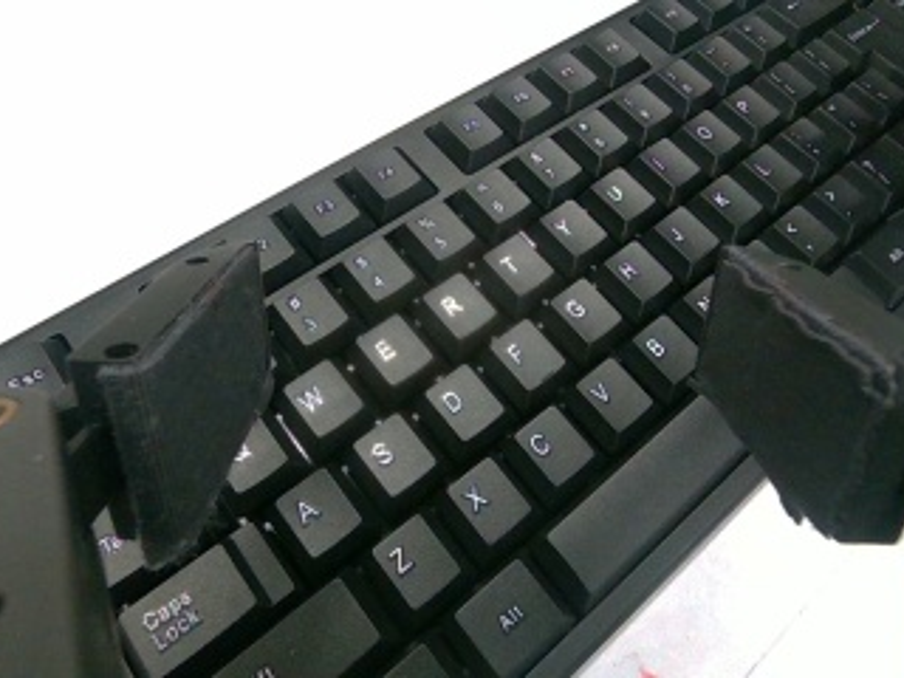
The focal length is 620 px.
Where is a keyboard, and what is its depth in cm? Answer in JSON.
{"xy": [487, 425], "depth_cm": 13.2}
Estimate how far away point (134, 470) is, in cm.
7.3
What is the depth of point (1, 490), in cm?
5.9
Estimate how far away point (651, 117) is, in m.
0.174
